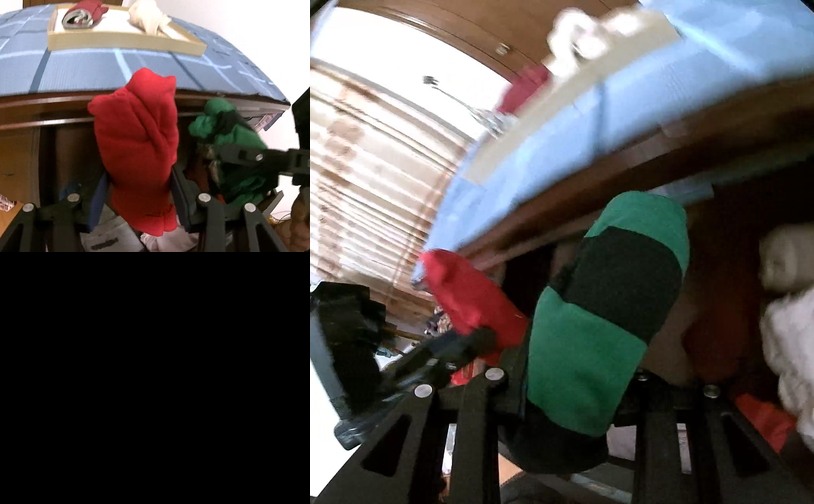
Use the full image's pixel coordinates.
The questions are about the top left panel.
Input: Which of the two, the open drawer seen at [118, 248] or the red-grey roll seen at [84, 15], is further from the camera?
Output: The red-grey roll
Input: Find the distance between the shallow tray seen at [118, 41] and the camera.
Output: 21.9 centimetres
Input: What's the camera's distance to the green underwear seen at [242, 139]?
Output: 15.7 centimetres
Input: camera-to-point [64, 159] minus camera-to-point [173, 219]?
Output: 13.0 centimetres
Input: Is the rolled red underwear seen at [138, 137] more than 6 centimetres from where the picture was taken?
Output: Yes
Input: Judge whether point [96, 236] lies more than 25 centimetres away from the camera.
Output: No
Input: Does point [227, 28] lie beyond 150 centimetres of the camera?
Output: No
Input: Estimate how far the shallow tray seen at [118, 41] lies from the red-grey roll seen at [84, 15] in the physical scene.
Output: 8.9 centimetres
